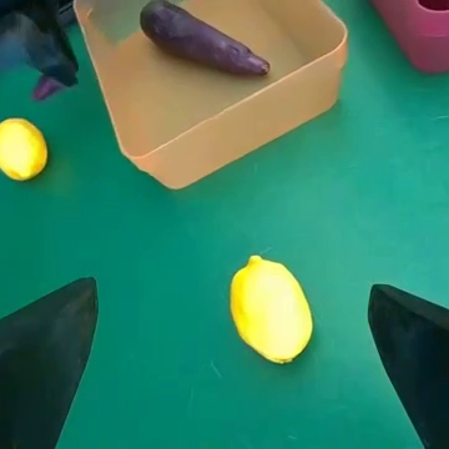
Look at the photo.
Prompt: If we only count the gripper's forward direction, how far is the lemon near (271, 316) from the fingertips? (Unit: inches)
Response: 4.6

Prompt: Verify: TCP axis passes within 2 inches of the lemon near (271, 316). Yes or no?
Response: no

Prompt: End effector frame, image vertical: up or down toward the dark purple eggplant near (180, 33)?
Response: up

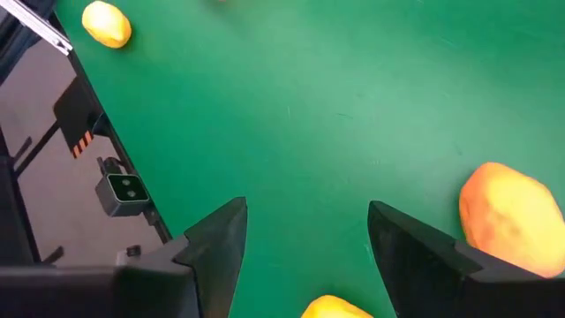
Prompt: If we only count the gripper's forward direction, how far is the orange fruit near (513, 223) from the fingertips? (Unit: inches)
Response: 2.1

Prompt: End effector frame, image vertical: up or down toward the orange fruit near (513, 223)?
Response: down

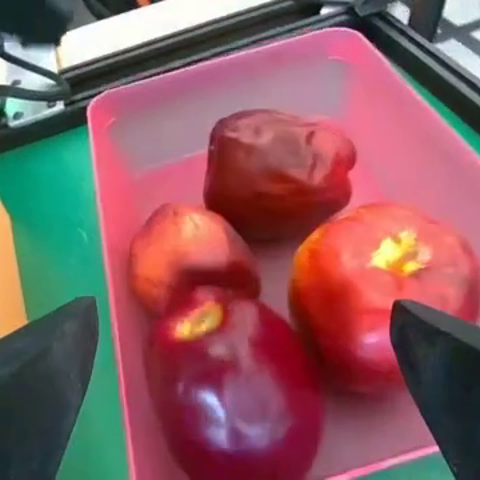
Prompt: If we only count the gripper's forward direction, how far is the red apple near (230, 367) from the fingertips? (Unit: inches)
Response: 1.1

Prompt: End effector frame, image vertical: up or down toward the red apple near (230, 367)?
Response: down

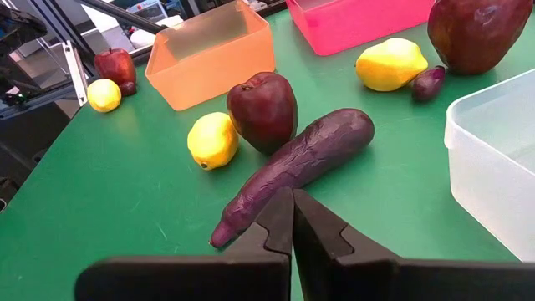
Prompt: If we only count the gripper's forward direction, how far is the red apple near (261, 99) from the fingertips? (Unit: inches)
Response: 5.3

Prompt: End effector frame, image vertical: up or down toward the red apple near (261, 99)?
Response: up

